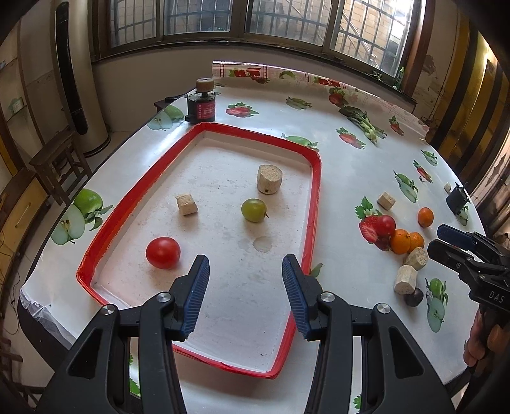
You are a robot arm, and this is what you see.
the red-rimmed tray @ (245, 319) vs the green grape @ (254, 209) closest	The red-rimmed tray.
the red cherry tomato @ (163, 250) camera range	16 centimeters.
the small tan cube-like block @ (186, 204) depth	21 centimeters.
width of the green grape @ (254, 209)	3 centimeters.
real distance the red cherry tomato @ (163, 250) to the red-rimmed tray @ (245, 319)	10 centimeters.
